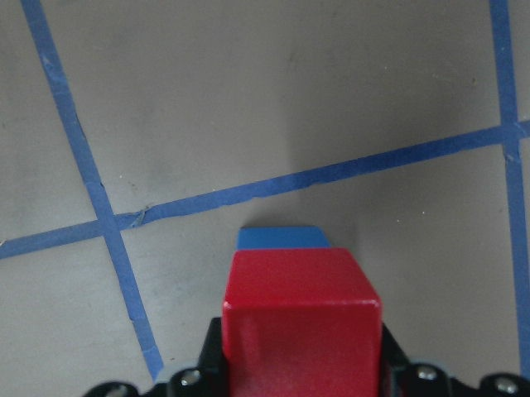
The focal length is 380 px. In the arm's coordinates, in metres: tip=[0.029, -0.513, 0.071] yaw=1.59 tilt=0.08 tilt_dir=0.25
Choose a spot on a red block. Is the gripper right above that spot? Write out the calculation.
Red block: at (303, 327)
Spot straight below the gripper: (284, 273)
Error right in the image: about 0.000 m
Error up in the image: about 0.027 m (measured parallel to the ground, though from here the point appears below the landing spot)
Image right, in the arm's axes = (cos(yaw), sin(yaw)) = (cos(1.59), sin(1.59)) = (-0.019, 1.000)
Image up, in the arm's axes = (-sin(yaw), cos(yaw)) = (-1.000, -0.019)
Move = error right * image right + error up * image up = 0.000 * (-0.019, 1.000) + 0.027 * (-1.000, -0.019) = (-0.027, -0.001) m
Goal = tip + move = (0.029, -0.513) + (-0.027, -0.001) = (0.002, -0.514) m
Length of the move = sqrt((-0.027)^2 + (-0.001)^2) = 0.027 m
Lined up (within 0.02 m)? 0.027 >= 0.02, so no
